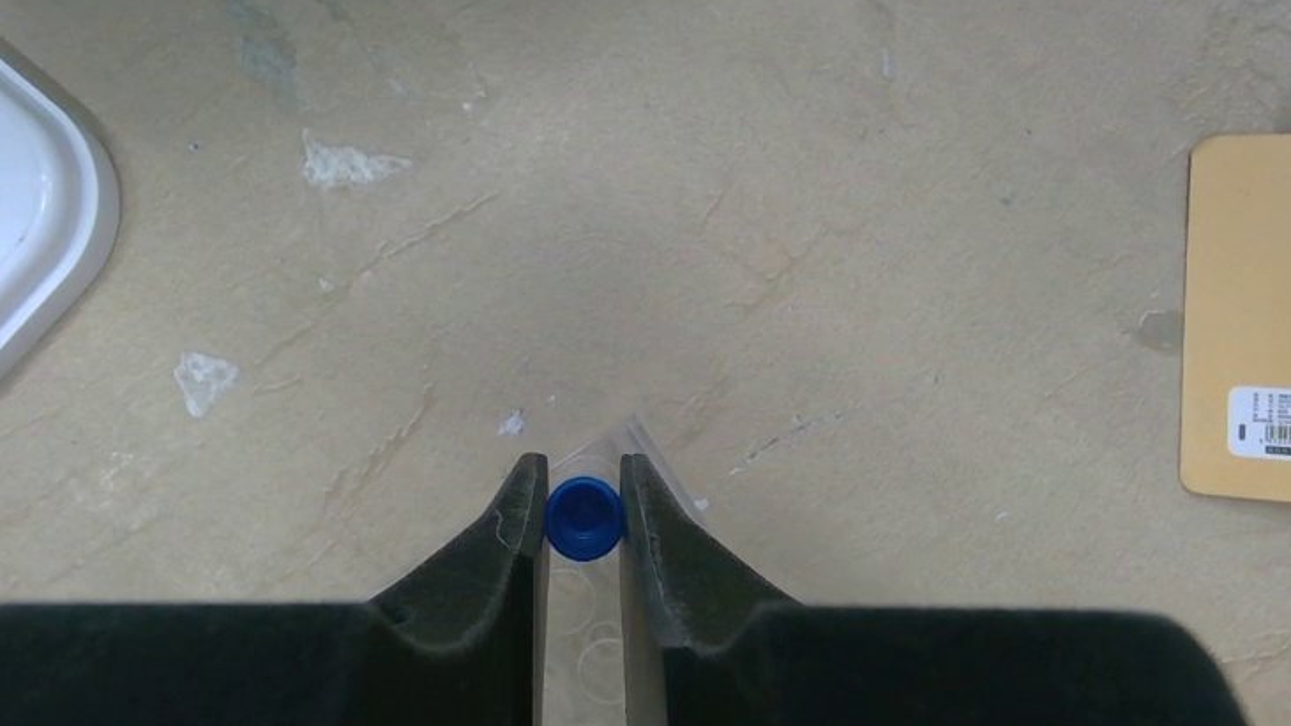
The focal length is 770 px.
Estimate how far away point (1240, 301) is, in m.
0.216
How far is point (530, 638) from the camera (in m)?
0.089
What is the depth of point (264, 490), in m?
0.206
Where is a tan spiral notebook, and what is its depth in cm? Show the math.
Position in the image: (1258, 186)
Opposite edges: (1253, 136), (1253, 497)
Size in the image = 497 - 136 = 361 px
Physical size ≈ 10.4 cm
Depth = focal length · physical size / size in the image = 770 · 10.4 / 361 = 22.2 cm
